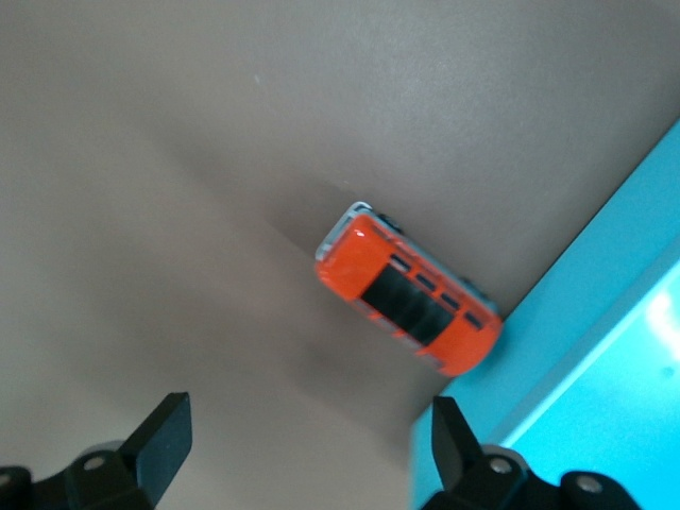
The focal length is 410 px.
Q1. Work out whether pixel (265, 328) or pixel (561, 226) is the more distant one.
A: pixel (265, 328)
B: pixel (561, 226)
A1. A

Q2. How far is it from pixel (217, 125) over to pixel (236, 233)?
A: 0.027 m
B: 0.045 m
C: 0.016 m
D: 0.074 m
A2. D

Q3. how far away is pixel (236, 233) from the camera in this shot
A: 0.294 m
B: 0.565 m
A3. A

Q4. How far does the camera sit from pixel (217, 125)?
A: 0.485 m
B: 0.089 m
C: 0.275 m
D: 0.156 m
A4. C

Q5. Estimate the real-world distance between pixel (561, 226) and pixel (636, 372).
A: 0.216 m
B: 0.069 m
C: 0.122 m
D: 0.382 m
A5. C

